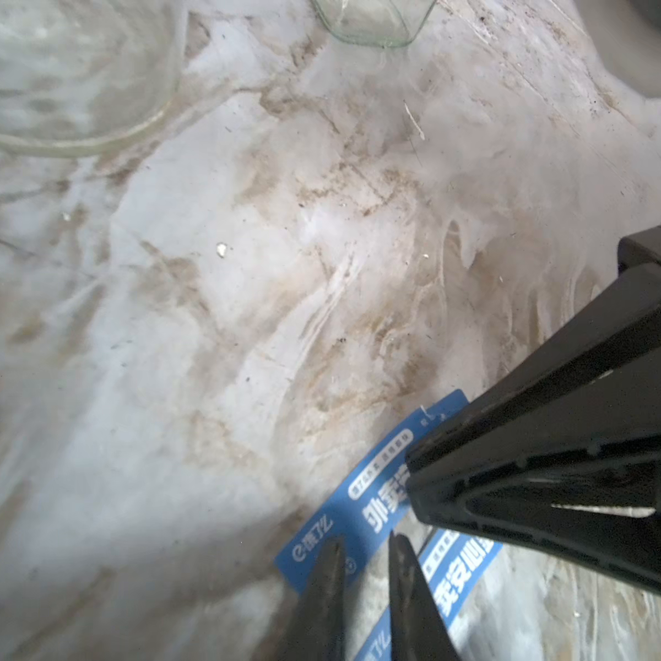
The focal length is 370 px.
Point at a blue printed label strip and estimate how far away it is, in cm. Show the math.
Pixel: (366, 505)
Endpoints: (354, 468), (404, 514)
Size in the image = √((404 − 354)² + (514 − 468)²) = 68 px
Physical size ≈ 2.0 cm
Distance from the camera = focal length × physical size / size in the image = 370 × 2.0 / 68 = 10.9 cm
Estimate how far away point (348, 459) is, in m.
0.107
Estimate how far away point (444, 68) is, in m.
0.191
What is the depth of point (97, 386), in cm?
8.5
